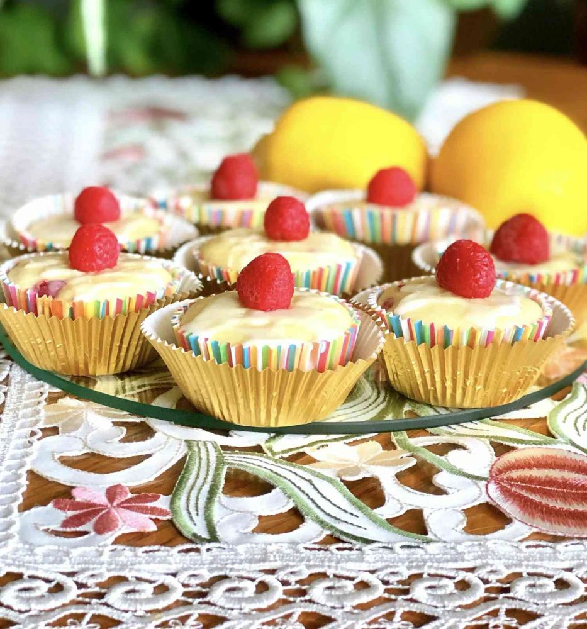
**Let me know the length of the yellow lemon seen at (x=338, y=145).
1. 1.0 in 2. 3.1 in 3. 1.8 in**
2

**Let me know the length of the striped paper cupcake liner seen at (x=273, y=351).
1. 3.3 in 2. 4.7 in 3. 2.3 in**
3

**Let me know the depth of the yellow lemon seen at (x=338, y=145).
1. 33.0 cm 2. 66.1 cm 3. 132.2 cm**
2

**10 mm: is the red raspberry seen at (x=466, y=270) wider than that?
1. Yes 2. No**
1

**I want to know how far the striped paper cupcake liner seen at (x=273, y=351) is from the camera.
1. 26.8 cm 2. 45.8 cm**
2

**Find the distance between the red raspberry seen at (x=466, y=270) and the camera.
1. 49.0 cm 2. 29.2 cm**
1

